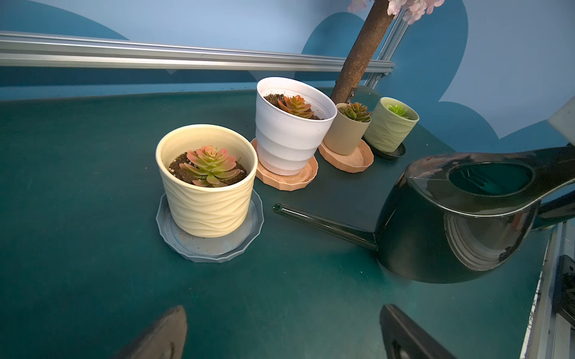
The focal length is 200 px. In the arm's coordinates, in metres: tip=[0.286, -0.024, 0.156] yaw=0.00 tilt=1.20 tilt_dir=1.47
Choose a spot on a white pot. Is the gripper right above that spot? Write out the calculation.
White pot: pixel (290, 136)
Where the gripper would land: (248, 345)
Error right in the image: about 0.026 m
Error up in the image: about 0.225 m
Image right, in the arm's axes = (cos(yaw), sin(yaw)) = (cos(0.00), sin(0.00)) = (1.000, 0.000)
Image up, in the arm's axes = (-sin(yaw), cos(yaw)) = (0.000, 1.000)
Move = error right * image right + error up * image up = 0.026 * (1.000, 0.000) + 0.225 * (0.000, 1.000) = (0.026, 0.225) m
Goal = tip + move = (0.286, -0.024) + (0.026, 0.225) = (0.312, 0.201) m
Distance to move = sqrt(0.026^2 + 0.225^2) = 0.226 m
Lined up (within 0.02 m)? 0.226 >= 0.02, so no
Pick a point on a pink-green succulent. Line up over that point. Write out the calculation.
Pink-green succulent: pixel (214, 163)
Where the gripper would land: (248, 345)
Error right in the image: about -0.065 m
Error up in the image: about 0.150 m
Image right, in the arm's axes = (cos(yaw), sin(yaw)) = (cos(0.00), sin(0.00)) = (1.000, 0.000)
Image up, in the arm's axes = (-sin(yaw), cos(yaw)) = (0.000, 1.000)
Move = error right * image right + error up * image up = -0.065 * (1.000, 0.000) + 0.150 * (0.000, 1.000) = (-0.065, 0.150) m
Goal = tip + move = (0.286, -0.024) + (-0.065, 0.150) = (0.221, 0.126) m
Distance to move = sqrt((-0.065)^2 + 0.150^2) = 0.163 m
Already lined up (within 0.02 m)? 0.163 >= 0.02, so no
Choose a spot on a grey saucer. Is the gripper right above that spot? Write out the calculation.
Grey saucer: pixel (182, 242)
Where the gripper would land: (248, 345)
Error right in the image: about -0.092 m
Error up in the image: about 0.094 m
Image right, in the arm's axes = (cos(yaw), sin(yaw)) = (cos(0.00), sin(0.00)) = (1.000, 0.000)
Image up, in the arm's axes = (-sin(yaw), cos(yaw)) = (0.000, 1.000)
Move = error right * image right + error up * image up = -0.092 * (1.000, 0.000) + 0.094 * (0.000, 1.000) = (-0.092, 0.094) m
Goal = tip + move = (0.286, -0.024) + (-0.092, 0.094) = (0.194, 0.070) m
Distance to move = sqrt((-0.092)^2 + 0.094^2) = 0.132 m
Lined up (within 0.02 m)? 0.132 >= 0.02, so no
